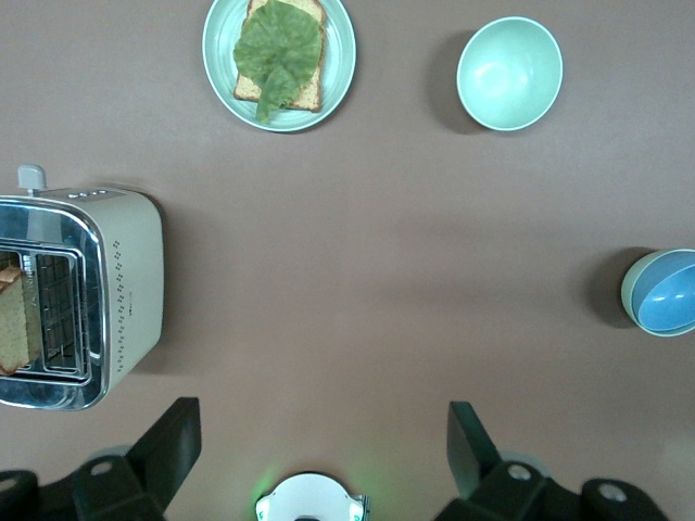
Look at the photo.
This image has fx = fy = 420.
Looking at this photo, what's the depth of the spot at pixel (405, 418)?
71.0 centimetres
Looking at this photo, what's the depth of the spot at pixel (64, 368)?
49.1 centimetres
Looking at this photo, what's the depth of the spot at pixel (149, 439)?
12.0 centimetres
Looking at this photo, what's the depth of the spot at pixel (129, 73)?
56.8 centimetres
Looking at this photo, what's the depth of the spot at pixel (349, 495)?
74.1 centimetres
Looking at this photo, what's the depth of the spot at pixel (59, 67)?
56.5 centimetres
